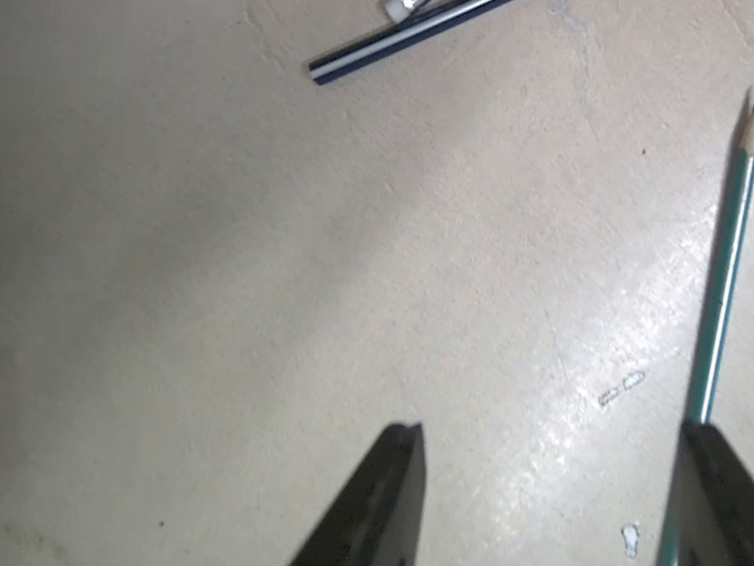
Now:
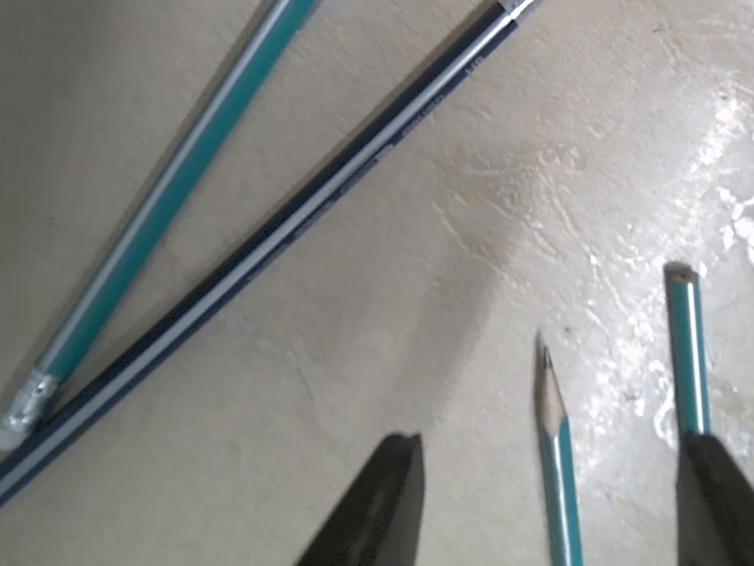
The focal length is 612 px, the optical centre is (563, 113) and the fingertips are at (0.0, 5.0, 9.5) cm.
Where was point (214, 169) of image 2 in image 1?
out of view
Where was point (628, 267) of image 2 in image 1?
out of view
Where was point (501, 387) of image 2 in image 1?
[715, 115]
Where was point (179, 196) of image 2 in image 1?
out of view
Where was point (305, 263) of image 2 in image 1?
out of view
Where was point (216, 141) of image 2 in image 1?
out of view
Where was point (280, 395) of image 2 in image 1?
[566, 62]
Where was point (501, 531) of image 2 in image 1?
[682, 229]
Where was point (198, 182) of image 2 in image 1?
out of view
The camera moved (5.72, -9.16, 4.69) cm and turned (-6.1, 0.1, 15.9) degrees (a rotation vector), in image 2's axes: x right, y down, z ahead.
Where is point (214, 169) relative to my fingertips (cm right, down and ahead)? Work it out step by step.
Same point in image 1: out of view, so can't triangulate
Depth ≈ 12.6 cm
Right of the camera = (x − centre x) × depth / focal length = (214 − 563) × 12.6 / 612 = -7.2 cm
Down from the camera = (y − centre y) × depth / focal length = (169 − 113) × 12.6 / 612 = 1.2 cm
From the fingertips = (right, down, depth) − fingertips = (-7.2, 1.2, 12.6) − (0.0, 5.0, 9.5) = (-7.2, -3.8, 3.1) cm
Is that point where the fingertips would close? no
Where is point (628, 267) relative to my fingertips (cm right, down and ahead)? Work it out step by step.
Same point in image 1: out of view, so can't triangulate
Depth ≈ 14.4 cm
Right of the camera ≈ 1.5 cm
Down from the camera ≈ 3.4 cm
From the fingertips = (right, down, depth) − fingertips = (1.5, 3.4, 14.4) − (0.0, 5.0, 9.5) = (1.5, -1.6, 4.9) cm
Is that point where the fingertips would close? no
